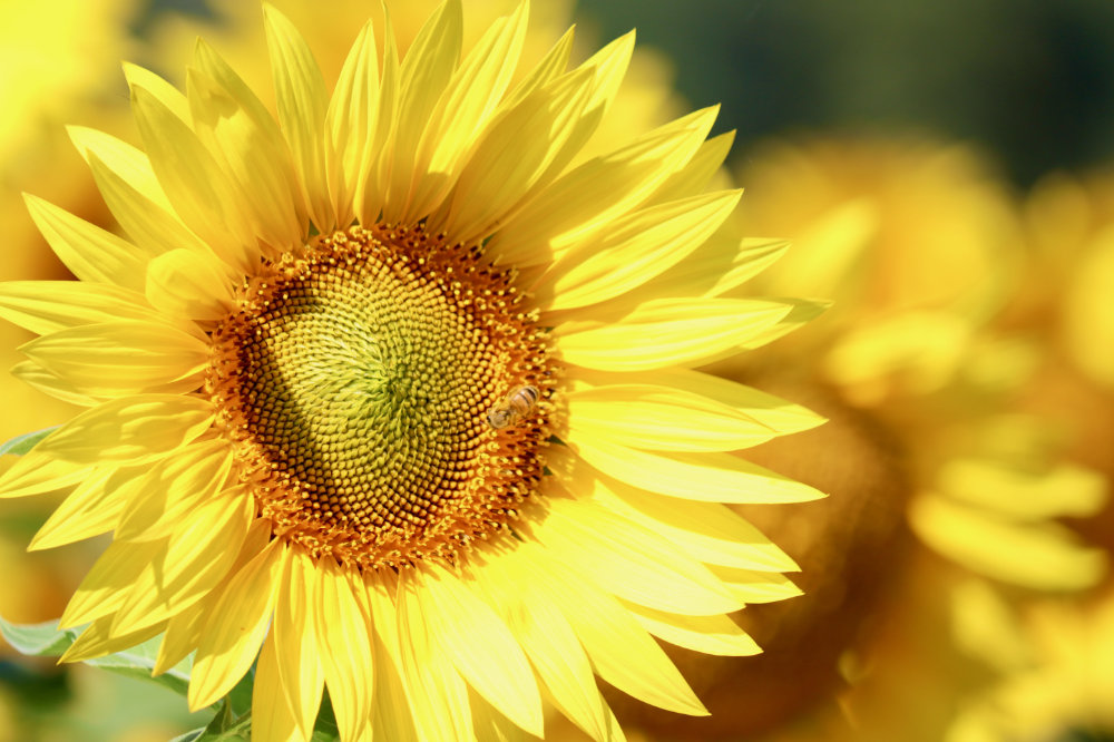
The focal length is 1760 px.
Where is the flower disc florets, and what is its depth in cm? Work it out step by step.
Pixel: (380, 396)
Endpoints: (313, 242), (453, 553)
Apparent size = √((453 - 313)² + (553 - 242)²) = 341 px
Actual size ≈ 7.5 cm
Depth = focal length · actual size / apparent size = 1760 · 7.5 / 341 = 38.7 cm
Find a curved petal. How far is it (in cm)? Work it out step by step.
Pixel: (667, 332)
Endpoints: (560, 350), (790, 310)
Apparent size = √((790 - 560)² + (350 - 310)²) = 233 px
Actual size ≈ 5.1 cm
Depth = focal length · actual size / apparent size = 1760 · 5.1 / 233 = 38.5 cm
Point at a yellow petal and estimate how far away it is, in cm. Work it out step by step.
Pixel: (694, 474)
Endpoints: (569, 442), (821, 496)
Apparent size = √((821 - 569)² + (496 - 442)²) = 258 px
Actual size ≈ 5.6 cm
Depth = focal length · actual size / apparent size = 1760 · 5.6 / 258 = 38.2 cm
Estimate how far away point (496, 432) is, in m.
0.402
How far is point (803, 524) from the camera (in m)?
0.421
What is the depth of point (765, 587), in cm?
38.0
